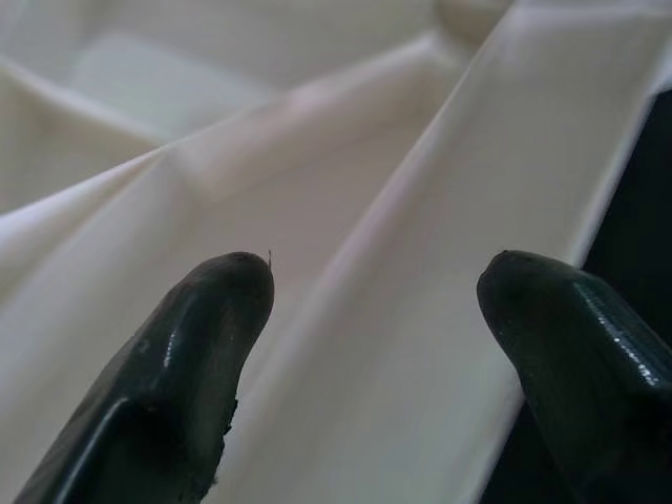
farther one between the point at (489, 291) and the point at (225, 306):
the point at (489, 291)
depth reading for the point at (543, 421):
75 millimeters
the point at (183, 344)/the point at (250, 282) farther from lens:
the point at (250, 282)
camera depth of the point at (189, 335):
63 millimeters
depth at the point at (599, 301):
67 millimeters
